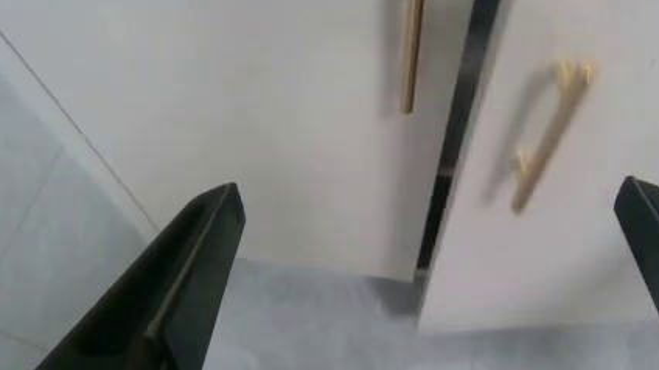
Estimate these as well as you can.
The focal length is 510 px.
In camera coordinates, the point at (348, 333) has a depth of 889mm.
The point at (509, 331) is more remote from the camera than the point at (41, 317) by 228mm.
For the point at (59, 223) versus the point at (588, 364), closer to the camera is the point at (59, 223).
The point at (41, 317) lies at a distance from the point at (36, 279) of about 53mm.
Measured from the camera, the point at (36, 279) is 621mm away.
